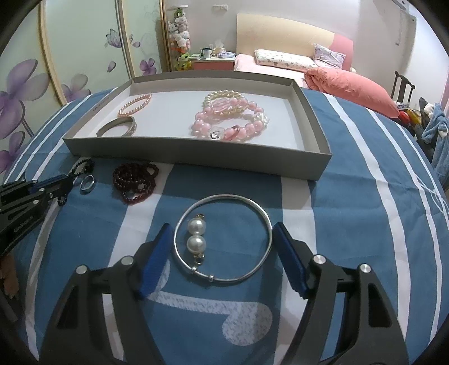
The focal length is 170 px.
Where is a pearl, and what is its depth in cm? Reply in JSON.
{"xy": [195, 242], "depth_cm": 10.7}
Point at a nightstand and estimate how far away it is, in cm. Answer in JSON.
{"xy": [214, 62], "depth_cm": 150.8}
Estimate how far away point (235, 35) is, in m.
1.454
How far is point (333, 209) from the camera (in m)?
0.131
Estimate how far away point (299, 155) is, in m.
0.126
